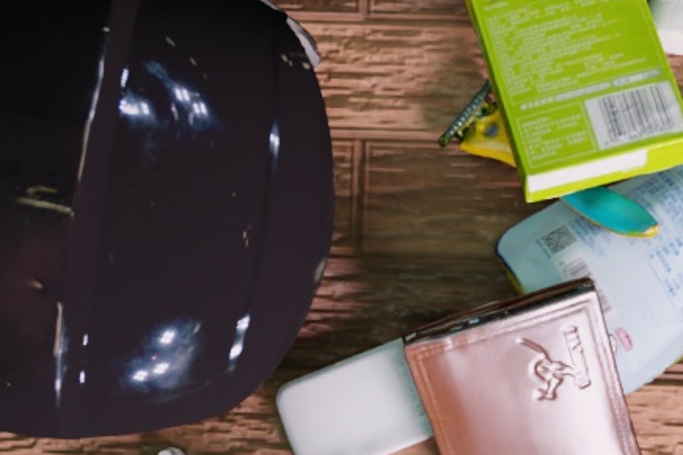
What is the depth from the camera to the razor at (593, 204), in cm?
73.2
